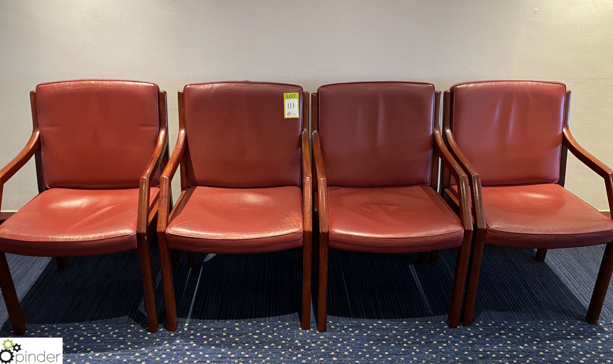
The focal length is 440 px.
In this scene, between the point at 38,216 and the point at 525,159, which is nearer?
the point at 38,216

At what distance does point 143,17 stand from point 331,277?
5.28 ft

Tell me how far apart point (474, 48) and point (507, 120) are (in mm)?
433

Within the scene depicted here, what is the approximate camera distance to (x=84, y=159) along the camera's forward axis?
2046mm

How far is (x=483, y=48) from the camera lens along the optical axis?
2277 mm

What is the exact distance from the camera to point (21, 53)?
2214 mm

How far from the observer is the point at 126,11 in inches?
85.5

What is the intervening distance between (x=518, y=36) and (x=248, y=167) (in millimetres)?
1524

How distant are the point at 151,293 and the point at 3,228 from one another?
61cm

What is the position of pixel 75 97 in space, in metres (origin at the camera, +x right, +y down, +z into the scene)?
(-1.05, -0.38, 2.01)

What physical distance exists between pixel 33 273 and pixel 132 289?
56 cm

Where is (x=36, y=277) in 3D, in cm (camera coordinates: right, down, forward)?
(-137, 48, 223)

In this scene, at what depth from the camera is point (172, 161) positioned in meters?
1.92

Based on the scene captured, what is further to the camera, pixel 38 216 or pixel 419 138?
pixel 419 138

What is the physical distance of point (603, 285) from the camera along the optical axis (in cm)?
188

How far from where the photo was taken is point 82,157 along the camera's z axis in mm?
2044

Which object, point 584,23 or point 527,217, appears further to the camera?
point 584,23

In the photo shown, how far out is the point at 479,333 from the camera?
188 cm

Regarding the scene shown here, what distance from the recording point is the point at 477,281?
183 centimetres

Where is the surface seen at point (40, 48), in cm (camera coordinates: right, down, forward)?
(-134, -67, 221)

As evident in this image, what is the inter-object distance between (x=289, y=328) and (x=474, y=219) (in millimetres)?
900
